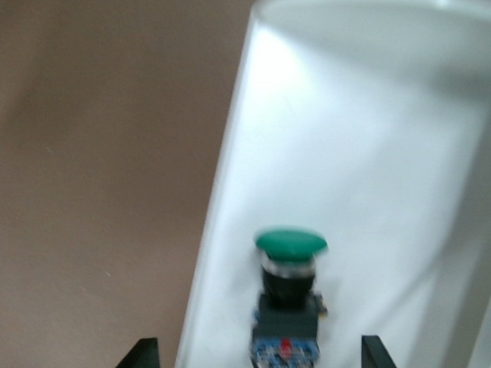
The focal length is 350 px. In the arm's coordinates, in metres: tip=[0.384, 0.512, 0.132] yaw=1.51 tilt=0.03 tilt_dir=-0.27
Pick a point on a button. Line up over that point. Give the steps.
Button: at (288, 301)
Spot straight below the gripper: (267, 278)
Gap right in the image ≈ 0.015 m
Gap up in the image ≈ -0.018 m
Image right, in the arm's axes = (cos(yaw), sin(yaw)) = (cos(1.51), sin(1.51)) = (0.061, 0.998)
Image up, in the arm's axes = (-sin(yaw), cos(yaw)) = (-0.998, 0.061)
Move = gap right * image right + gap up * image up = 0.015 * (0.061, 0.998) + (-0.018) * (-0.998, 0.061) = (0.019, 0.014) m
Goal = tip + move = (0.384, 0.512) + (0.019, 0.014) = (0.403, 0.526) m
Distance to move = sqrt(0.019^2 + 0.014^2) = 0.024 m
Lined up already (within 0.02 m)? 0.024 >= 0.02, so no
